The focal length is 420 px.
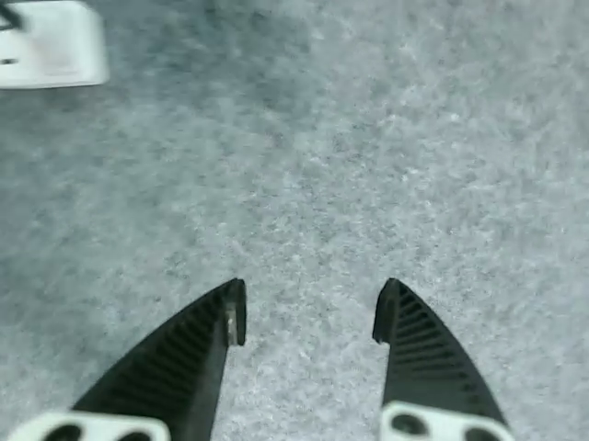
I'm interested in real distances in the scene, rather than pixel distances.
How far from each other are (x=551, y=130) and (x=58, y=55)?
225 mm

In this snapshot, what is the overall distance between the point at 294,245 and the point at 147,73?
0.103 metres

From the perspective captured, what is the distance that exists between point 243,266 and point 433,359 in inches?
4.98

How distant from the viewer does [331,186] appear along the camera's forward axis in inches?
7.79

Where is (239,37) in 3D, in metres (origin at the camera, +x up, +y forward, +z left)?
(0.079, 0.183, 0.021)

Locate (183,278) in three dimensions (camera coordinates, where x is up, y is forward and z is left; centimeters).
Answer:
(-3.1, 20.6, 5.1)

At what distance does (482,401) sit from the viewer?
3.11 inches

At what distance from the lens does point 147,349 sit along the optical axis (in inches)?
3.71

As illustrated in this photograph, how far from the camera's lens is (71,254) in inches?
7.89

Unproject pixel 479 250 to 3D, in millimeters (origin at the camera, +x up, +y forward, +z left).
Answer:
(-17, 208, -95)

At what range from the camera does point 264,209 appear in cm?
19.9

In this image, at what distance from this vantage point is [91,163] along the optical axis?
192mm

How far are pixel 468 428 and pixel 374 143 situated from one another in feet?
0.462

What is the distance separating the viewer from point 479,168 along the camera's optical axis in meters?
0.199

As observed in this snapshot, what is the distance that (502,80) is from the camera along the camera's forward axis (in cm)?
19.1

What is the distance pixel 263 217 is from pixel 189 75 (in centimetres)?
7.2

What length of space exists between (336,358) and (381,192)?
0.297 ft

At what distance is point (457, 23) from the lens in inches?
7.30
